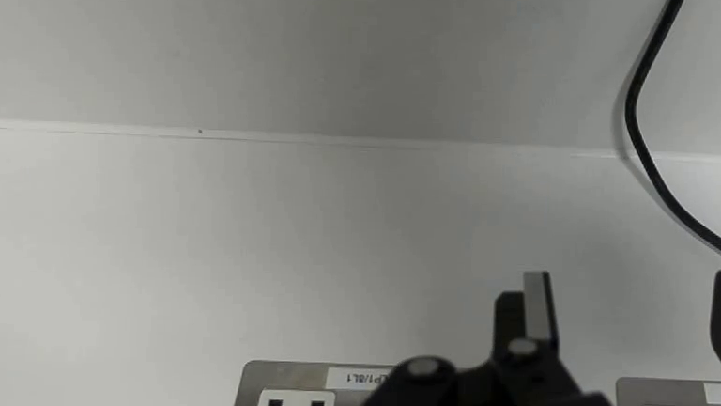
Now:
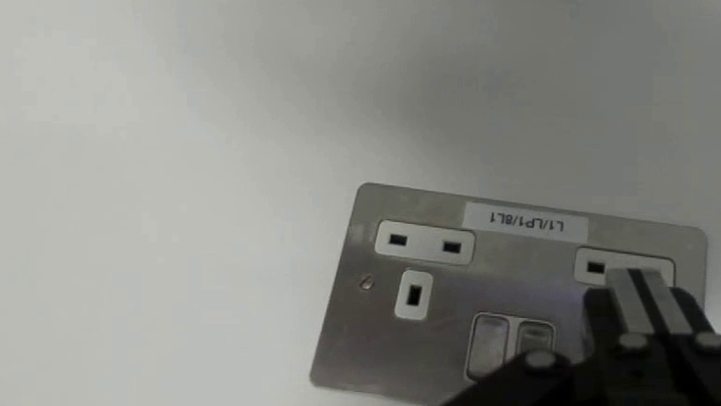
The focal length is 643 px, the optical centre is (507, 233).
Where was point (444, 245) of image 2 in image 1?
[311, 404]
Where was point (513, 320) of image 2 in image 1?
out of view
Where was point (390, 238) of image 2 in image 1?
[269, 403]
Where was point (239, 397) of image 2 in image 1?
out of view
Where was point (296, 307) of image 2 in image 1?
out of view
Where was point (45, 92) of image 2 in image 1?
out of view
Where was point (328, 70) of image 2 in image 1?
[221, 273]
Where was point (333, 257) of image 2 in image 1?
out of view
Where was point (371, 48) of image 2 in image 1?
[255, 253]
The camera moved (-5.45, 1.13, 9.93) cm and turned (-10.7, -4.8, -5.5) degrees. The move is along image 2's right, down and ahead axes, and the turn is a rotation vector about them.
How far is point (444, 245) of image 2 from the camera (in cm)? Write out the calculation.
In image 1: (311, 404)
Lens distortion: small
Without the rotation = (311, 404) rotated by (10.7, 4.8, 5.5) degrees = (364, 262)
Parallax in x = 364 - 444 = -80 px
Pixels from centre = 364 - 507 = -143 px
Depth = (focal length * move right - pixels from centre * move ahead) / parallax = (643 * (-5.45) - (-143) * 9.93) / (-80) = (-3504.35 - (-1419.99)) / (-80) = -2084.36 / (-80) = 26.1 cm
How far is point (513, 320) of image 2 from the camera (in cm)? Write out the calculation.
In image 1: out of view, so can't triangulate
Estimated depth ≈ 24.9 cm
